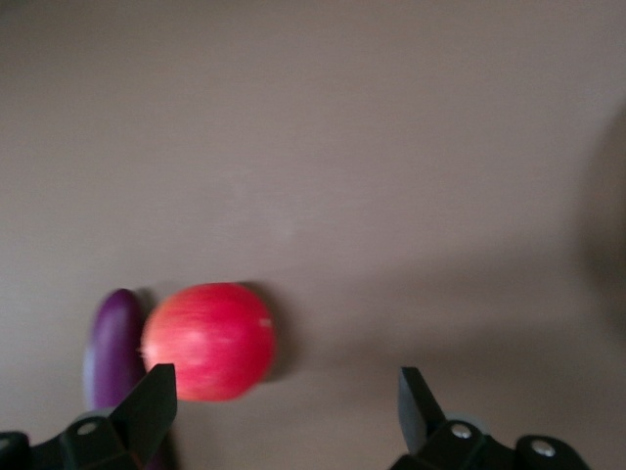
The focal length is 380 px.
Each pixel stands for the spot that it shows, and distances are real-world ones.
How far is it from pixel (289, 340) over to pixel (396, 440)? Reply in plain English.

About 10 cm apart.

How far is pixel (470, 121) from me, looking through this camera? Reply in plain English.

Pixel (470, 121) sits about 25 cm away.

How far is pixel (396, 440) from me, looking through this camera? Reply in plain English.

That's 26 cm.

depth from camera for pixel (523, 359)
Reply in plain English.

Maybe 24 cm.

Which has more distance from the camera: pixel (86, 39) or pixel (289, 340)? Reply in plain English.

My answer is pixel (86, 39).

